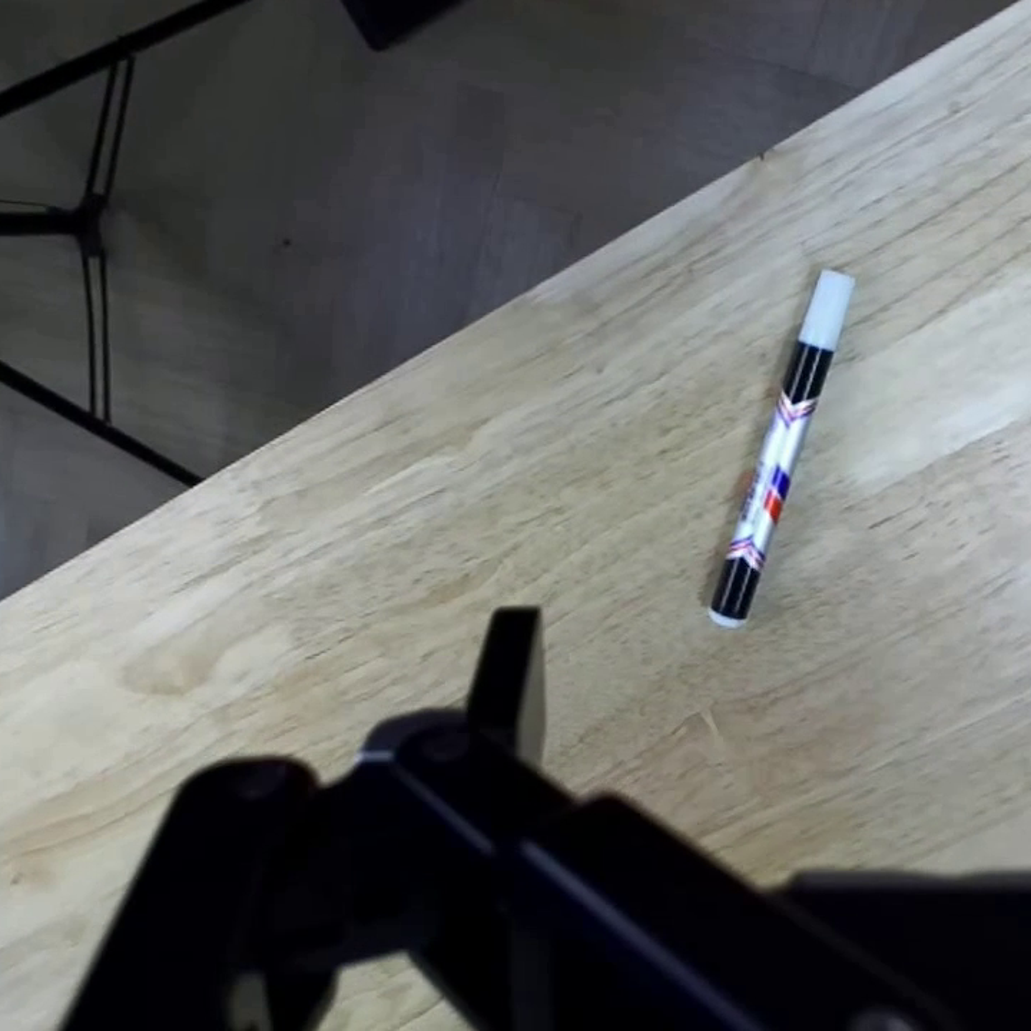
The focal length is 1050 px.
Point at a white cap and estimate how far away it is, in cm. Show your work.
Pixel: (822, 324)
Opposite edges: (816, 347), (837, 272)
Apparent size = √((837 - 816)² + (347 - 272)²) = 78 px
Actual size ≈ 2.8 cm
Depth = focal length · actual size / apparent size = 1050 · 2.8 / 78 = 37.7 cm
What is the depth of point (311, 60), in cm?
104.1
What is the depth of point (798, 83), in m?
1.028
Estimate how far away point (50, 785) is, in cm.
48.1
